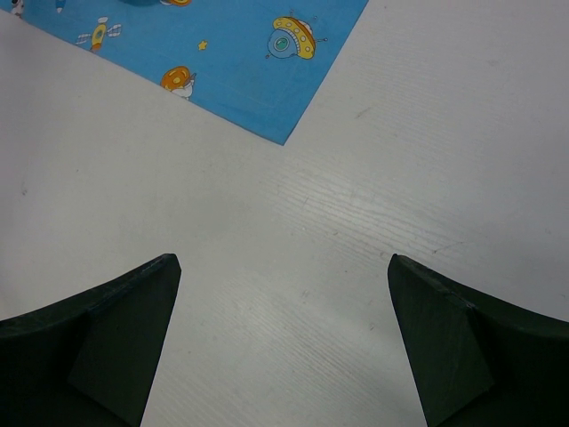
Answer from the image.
Query: How far is the spot at pixel (490,32) from me, looking through this camera? [cm]
Result: about 25.1 centimeters
Query: The spot at pixel (487,106) is how far from the camera? [cm]
Result: about 24.2 centimeters
Query: What is the distance between the camera and the spot at pixel (38,34)? [cm]
Result: about 45.5 centimeters
Query: Tell me the distance from the viewpoint to the spot at pixel (239,156). [cm]
Result: about 30.8 centimeters
Query: What depth does the camera see the spot at pixel (434,223) at? [cm]
Result: about 24.1 centimeters
Query: Give the depth of the spot at pixel (391,184) relative to the camera. [cm]
Result: about 25.6 centimeters
